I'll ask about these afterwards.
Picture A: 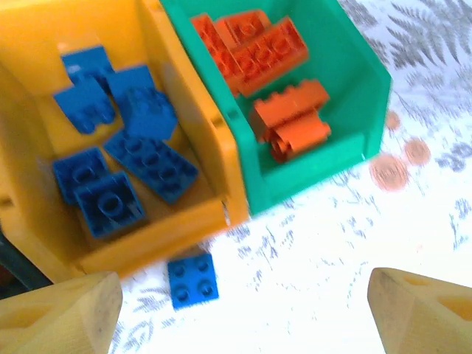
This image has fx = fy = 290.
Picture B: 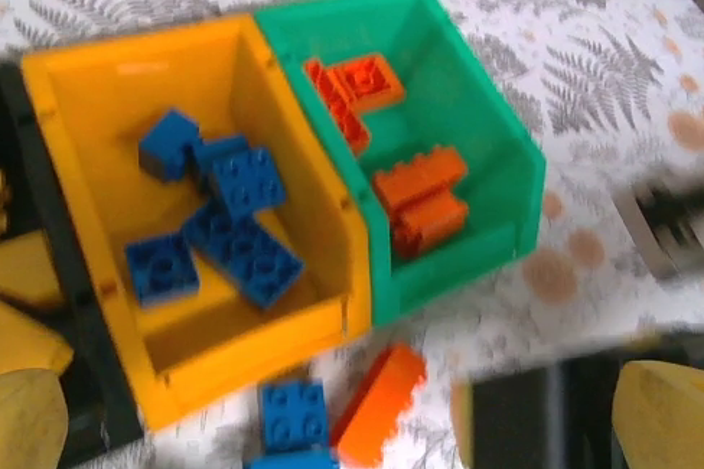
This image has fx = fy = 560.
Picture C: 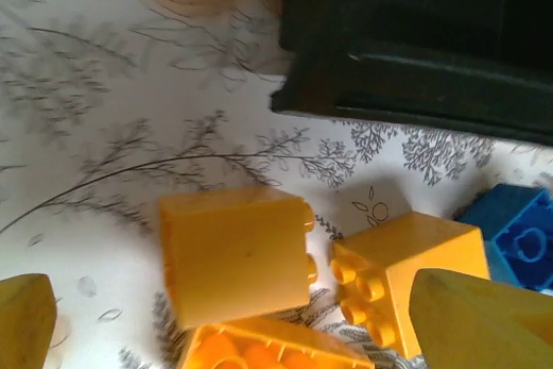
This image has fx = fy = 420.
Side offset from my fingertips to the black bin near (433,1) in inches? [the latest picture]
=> right: 3.2 in
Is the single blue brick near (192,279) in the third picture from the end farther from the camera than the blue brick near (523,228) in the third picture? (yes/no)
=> yes
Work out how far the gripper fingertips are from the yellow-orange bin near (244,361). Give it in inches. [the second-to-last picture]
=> 7.2 in
